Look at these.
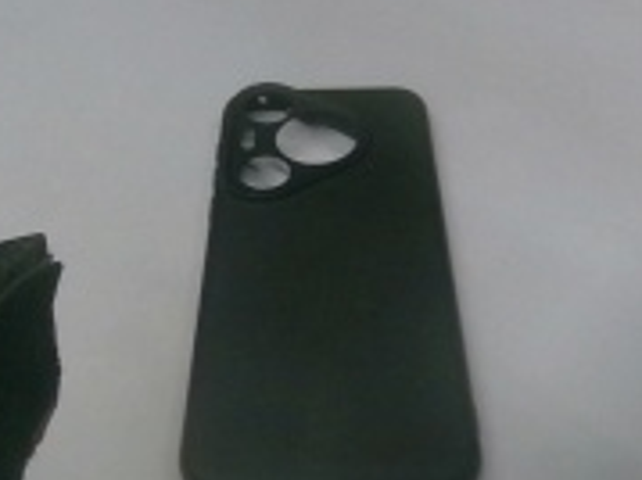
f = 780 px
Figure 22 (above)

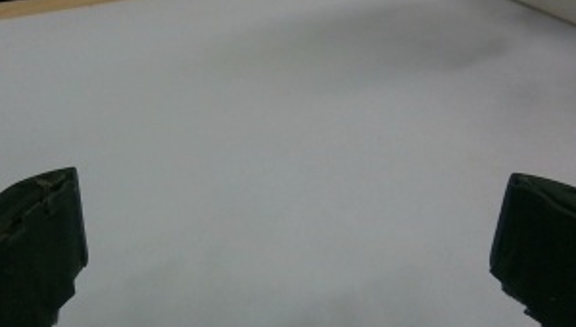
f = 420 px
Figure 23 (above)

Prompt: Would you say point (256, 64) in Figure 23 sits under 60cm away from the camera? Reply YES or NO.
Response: YES

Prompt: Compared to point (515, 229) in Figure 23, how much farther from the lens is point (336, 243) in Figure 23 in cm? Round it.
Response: 10cm

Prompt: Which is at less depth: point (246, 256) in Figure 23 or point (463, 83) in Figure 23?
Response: Point (246, 256) in Figure 23

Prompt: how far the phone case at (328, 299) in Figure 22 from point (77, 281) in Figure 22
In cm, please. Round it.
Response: 8cm

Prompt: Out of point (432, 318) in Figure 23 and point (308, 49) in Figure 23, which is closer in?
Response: Point (432, 318) in Figure 23

